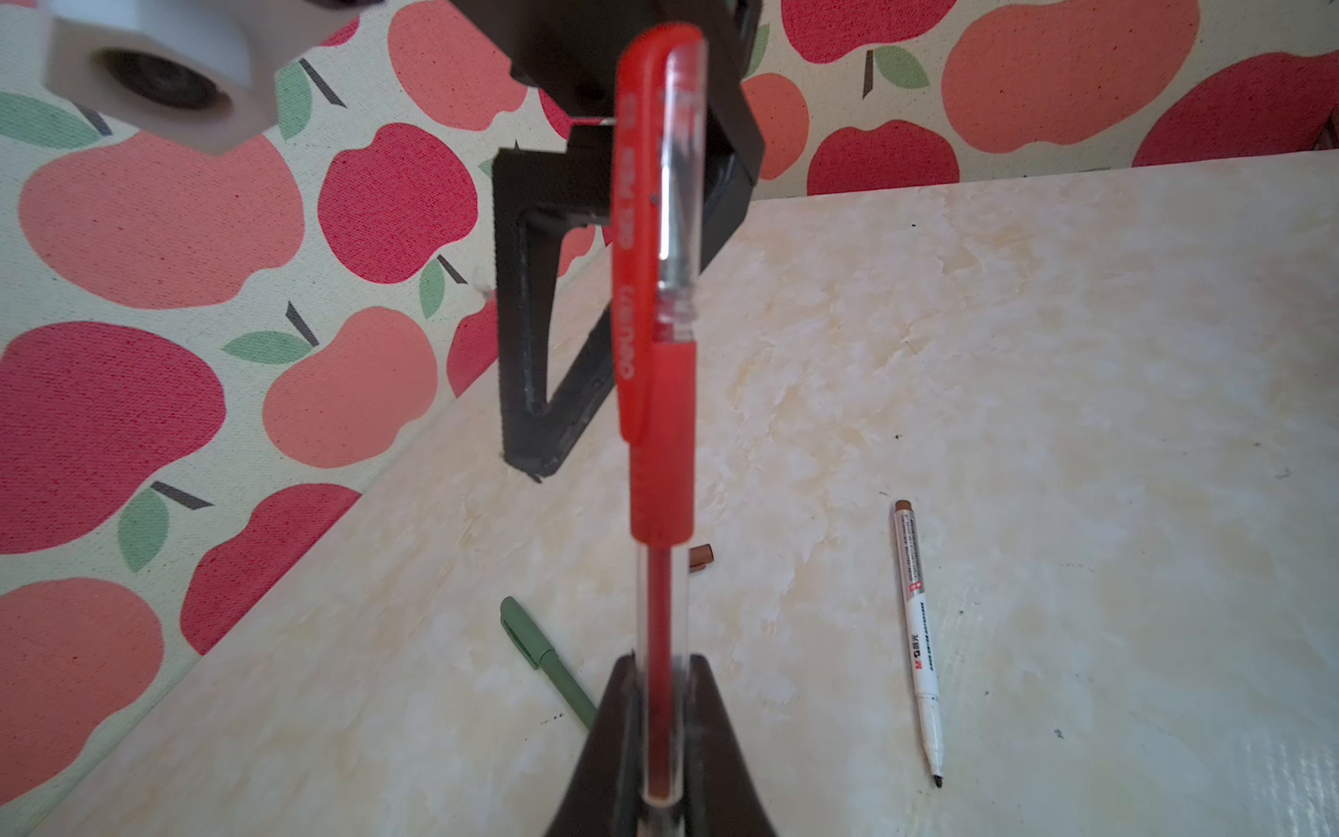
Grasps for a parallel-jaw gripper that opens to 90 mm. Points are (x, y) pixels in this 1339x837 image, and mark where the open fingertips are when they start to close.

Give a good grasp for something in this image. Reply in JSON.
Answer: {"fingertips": [[882, 617], [953, 624]]}

